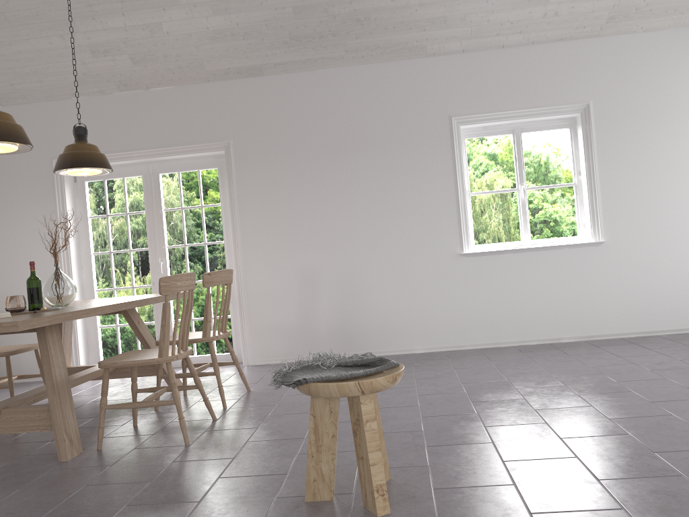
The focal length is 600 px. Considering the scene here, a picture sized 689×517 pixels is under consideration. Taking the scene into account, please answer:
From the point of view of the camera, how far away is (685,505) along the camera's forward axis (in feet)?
6.38

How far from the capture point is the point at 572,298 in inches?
207

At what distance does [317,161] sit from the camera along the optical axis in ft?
17.9

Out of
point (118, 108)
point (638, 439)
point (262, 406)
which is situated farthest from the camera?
point (118, 108)

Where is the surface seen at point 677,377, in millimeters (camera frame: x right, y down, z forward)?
(2032, 728, 3638)

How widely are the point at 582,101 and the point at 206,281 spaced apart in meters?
3.61

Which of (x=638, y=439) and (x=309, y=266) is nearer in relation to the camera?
(x=638, y=439)

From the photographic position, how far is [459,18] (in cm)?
504

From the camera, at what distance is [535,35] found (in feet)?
17.0

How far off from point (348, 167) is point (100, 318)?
2.84 m

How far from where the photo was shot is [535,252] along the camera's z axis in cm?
529

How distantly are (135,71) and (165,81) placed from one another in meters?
0.27

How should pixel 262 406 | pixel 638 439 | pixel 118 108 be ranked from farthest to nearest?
pixel 118 108
pixel 262 406
pixel 638 439

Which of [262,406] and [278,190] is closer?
[262,406]

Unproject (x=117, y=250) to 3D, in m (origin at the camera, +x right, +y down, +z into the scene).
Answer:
(-2.22, -0.08, 5.83)

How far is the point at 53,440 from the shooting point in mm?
3455

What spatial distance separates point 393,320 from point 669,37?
3440mm

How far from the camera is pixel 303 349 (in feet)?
17.9

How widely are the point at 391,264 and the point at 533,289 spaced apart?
1273 mm

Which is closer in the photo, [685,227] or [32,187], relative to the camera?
[685,227]

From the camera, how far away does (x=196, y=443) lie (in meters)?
3.13

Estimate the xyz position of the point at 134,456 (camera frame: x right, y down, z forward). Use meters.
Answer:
(-1.06, 1.00, 3.02)

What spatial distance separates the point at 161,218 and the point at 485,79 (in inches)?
129
